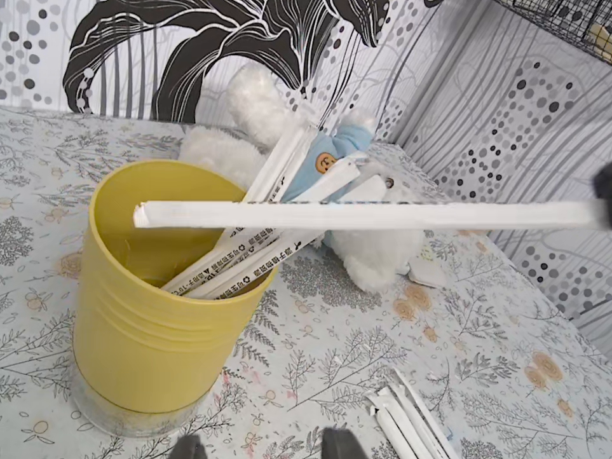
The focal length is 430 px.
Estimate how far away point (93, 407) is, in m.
0.28
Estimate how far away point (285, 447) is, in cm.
34.3
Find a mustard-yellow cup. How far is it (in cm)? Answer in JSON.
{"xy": [152, 340], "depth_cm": 23.2}
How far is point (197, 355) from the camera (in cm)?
24.7
